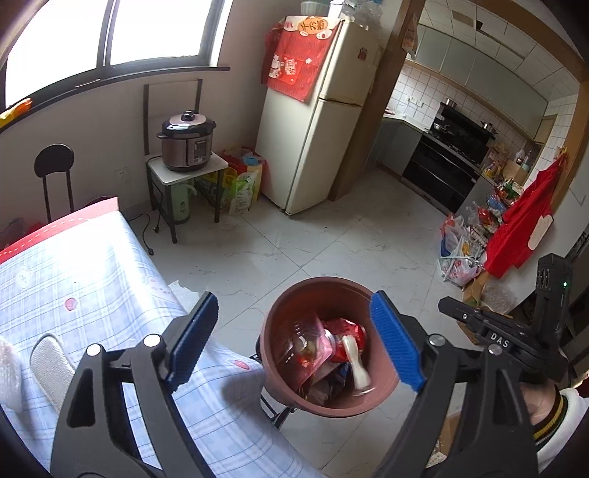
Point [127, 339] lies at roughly 0.2 m from the camera.
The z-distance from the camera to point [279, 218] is 1.6 m.
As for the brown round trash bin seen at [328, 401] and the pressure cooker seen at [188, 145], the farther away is the pressure cooker.
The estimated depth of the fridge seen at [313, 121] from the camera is 1.2 m.
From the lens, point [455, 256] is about 1.5 m away.
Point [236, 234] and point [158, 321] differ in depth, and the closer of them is point [158, 321].
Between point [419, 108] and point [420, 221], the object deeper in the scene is point [419, 108].
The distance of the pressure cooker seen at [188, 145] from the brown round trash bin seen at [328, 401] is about 1.1 m.
